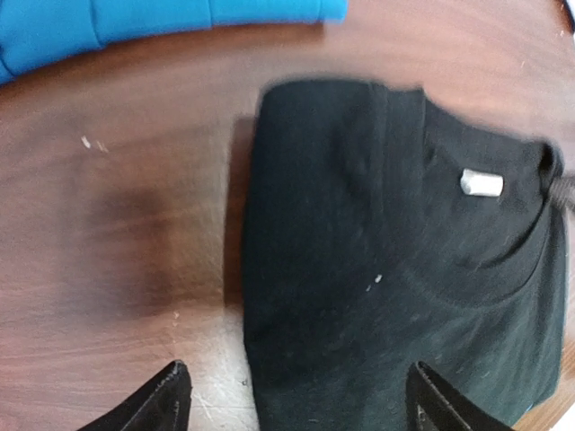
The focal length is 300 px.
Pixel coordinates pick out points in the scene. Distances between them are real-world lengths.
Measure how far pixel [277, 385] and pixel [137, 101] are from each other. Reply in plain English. Straight-line distance, pixel [277, 385] to pixel [137, 101]: 15.7 centimetres.
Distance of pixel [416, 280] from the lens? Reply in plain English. Pixel [416, 280] is at a depth of 15.8 centimetres.
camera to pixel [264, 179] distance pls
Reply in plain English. Pixel [264, 179] is at a depth of 13.7 centimetres.
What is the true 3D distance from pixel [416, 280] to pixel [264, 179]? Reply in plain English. The 3D distance between pixel [416, 280] and pixel [264, 179] comes to 9.9 centimetres.
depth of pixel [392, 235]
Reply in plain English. Pixel [392, 235] has a depth from the camera of 15.3 centimetres.
